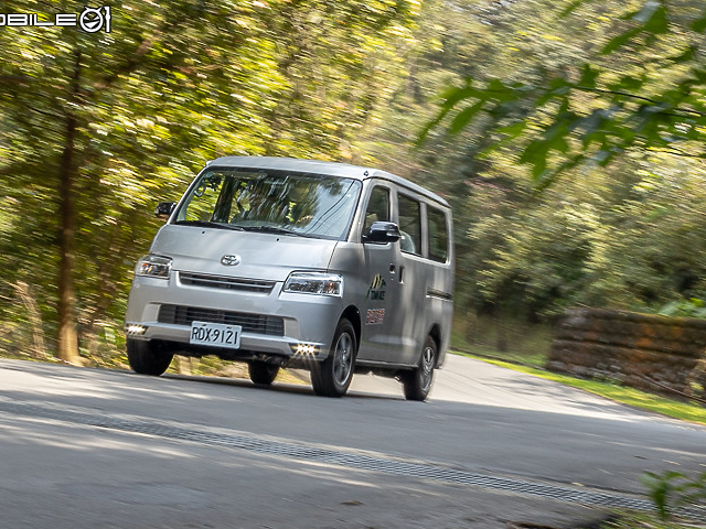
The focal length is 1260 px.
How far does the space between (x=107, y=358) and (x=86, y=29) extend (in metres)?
6.02

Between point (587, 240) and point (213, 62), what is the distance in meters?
13.5

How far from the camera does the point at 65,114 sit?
15.1 meters

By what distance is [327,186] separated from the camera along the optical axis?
38.7ft

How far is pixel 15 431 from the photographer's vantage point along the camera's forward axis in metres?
6.24

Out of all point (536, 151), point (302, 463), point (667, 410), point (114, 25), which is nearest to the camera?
point (536, 151)

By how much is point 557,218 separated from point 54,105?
50.3 feet

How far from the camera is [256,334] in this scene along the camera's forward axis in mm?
10873

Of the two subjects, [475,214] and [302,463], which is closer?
[302,463]

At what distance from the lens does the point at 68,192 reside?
629 inches

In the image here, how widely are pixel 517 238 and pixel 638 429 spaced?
17.5 meters

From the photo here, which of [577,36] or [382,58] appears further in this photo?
[577,36]

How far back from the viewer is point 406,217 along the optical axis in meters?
13.0

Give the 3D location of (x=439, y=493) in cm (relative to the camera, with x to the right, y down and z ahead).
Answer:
(39, 104, 574)

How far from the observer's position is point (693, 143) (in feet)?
17.8

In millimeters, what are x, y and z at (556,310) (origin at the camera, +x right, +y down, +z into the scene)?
(4703, 1058, 29169)

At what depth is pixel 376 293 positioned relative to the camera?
11.9 metres

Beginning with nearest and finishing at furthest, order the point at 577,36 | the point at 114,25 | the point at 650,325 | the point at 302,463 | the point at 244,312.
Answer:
the point at 302,463
the point at 244,312
the point at 114,25
the point at 650,325
the point at 577,36

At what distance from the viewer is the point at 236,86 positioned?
15731 mm

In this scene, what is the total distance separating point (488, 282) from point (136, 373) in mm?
19719

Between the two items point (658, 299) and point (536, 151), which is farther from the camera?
point (658, 299)

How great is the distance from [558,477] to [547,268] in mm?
21881

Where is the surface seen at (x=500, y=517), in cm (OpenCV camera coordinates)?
(61, 105, 524)
